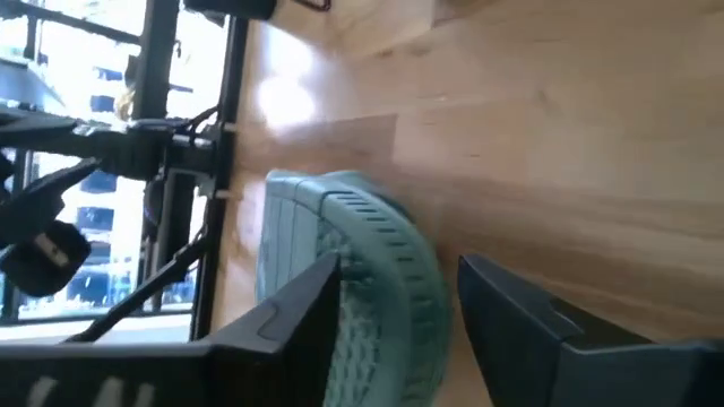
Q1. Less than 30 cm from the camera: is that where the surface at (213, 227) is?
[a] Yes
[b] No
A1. b

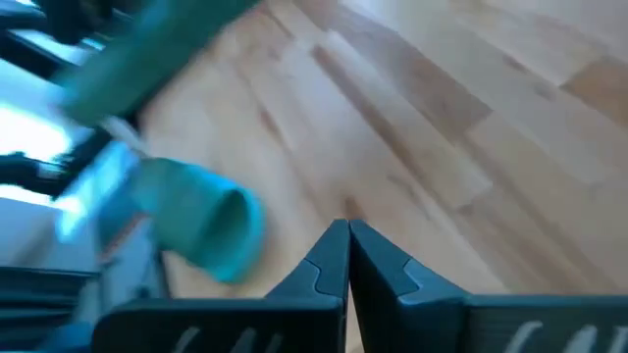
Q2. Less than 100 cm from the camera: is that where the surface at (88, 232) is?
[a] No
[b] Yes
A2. a

